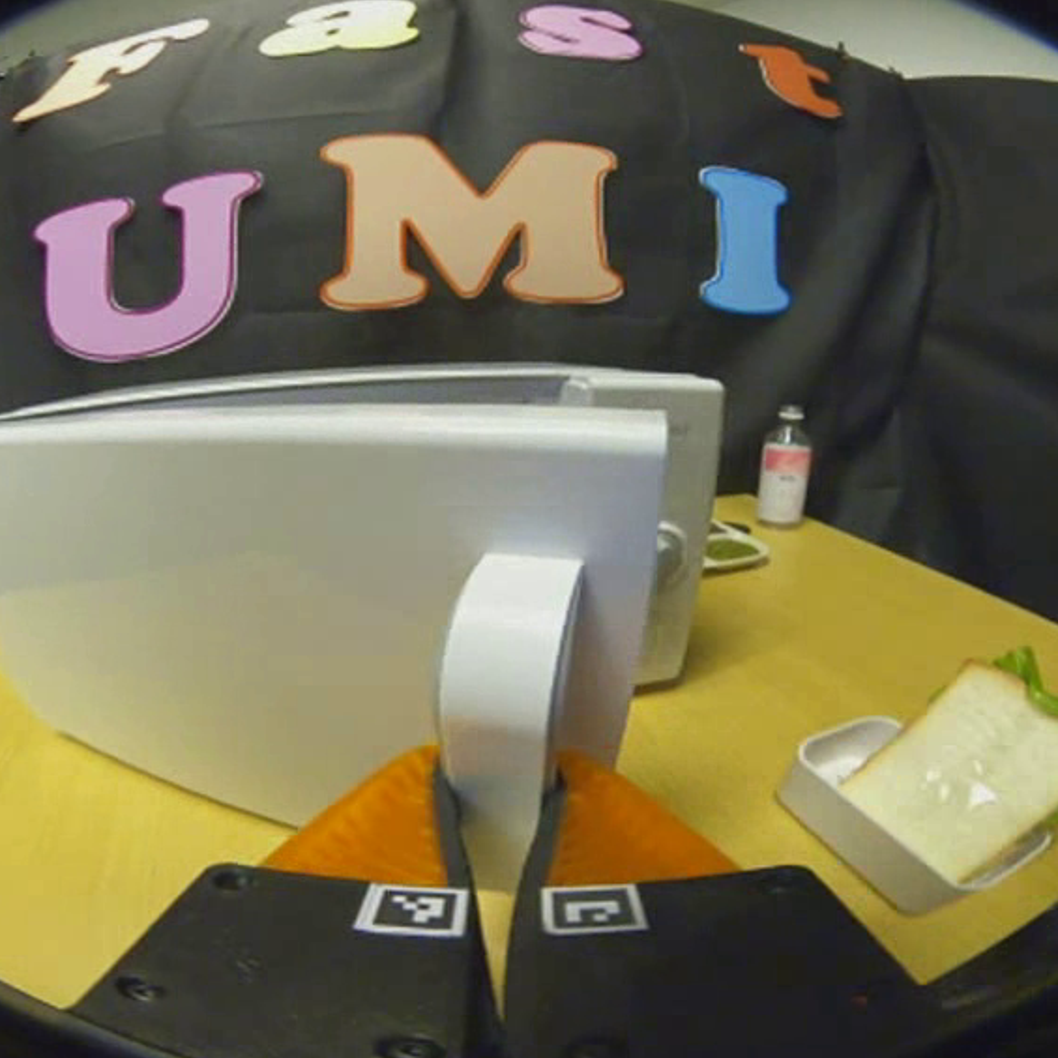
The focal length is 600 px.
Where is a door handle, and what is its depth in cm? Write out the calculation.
Position in the image: (508, 671)
Endpoints: (439, 705), (559, 728)
Size in the image = √((559 - 439)² + (728 - 705)²) = 122 px
Physical size ≈ 2.3 cm
Depth = focal length × physical size / size in the image = 600 × 2.3 / 122 = 11.3 cm
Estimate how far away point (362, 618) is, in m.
0.146
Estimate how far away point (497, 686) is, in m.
0.108
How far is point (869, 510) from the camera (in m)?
0.791
